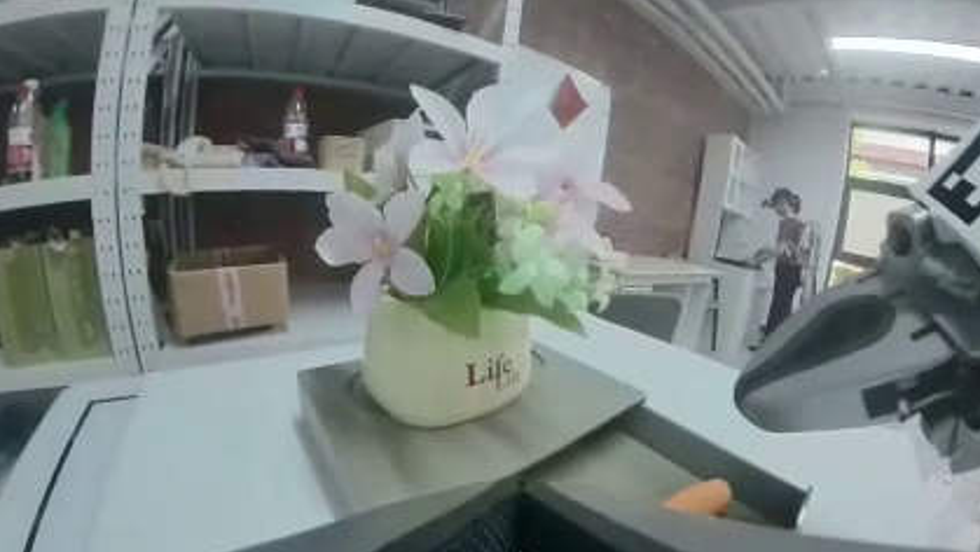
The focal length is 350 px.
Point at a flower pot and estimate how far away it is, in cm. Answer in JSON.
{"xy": [426, 377], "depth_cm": 20.8}
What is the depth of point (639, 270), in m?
1.918
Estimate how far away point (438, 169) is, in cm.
13.2
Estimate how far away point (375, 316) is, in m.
0.219
